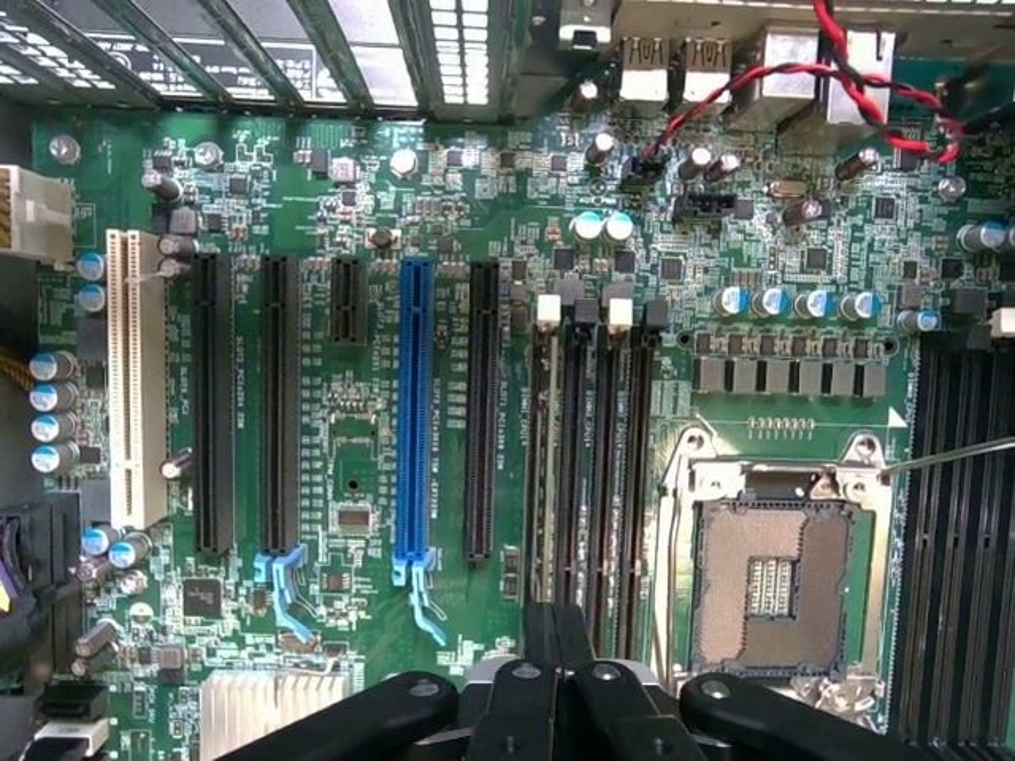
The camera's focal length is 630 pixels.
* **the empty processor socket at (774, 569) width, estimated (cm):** 5
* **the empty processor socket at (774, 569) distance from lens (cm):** 20
